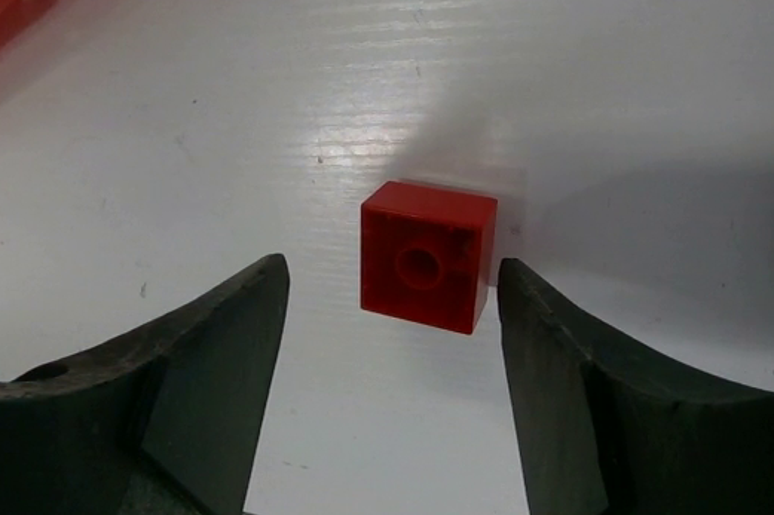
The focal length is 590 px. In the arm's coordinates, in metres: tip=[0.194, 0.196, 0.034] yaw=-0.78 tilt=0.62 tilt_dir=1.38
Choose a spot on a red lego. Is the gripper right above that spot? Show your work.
Red lego: pixel (427, 236)
Where the gripper would land: (394, 268)
Error right in the picture ≈ 0.009 m
Error up in the picture ≈ 0.010 m
Picture right, in the arm's axes = (cos(yaw), sin(yaw)) = (cos(-0.78), sin(-0.78)) = (0.711, -0.703)
Picture up, in the arm's axes = (-sin(yaw), cos(yaw)) = (0.703, 0.711)
Move = error right * picture right + error up * picture up = 0.009 * (0.711, -0.703) + 0.010 * (0.703, 0.711) = (0.013, 0.001) m
New position = tip + move = (0.194, 0.196) + (0.013, 0.001) = (0.207, 0.197) m
Distance to move = sqrt(0.013^2 + 0.001^2) = 0.013 m
Lined up (within 0.02 m)? 0.013 < 0.02, so yes
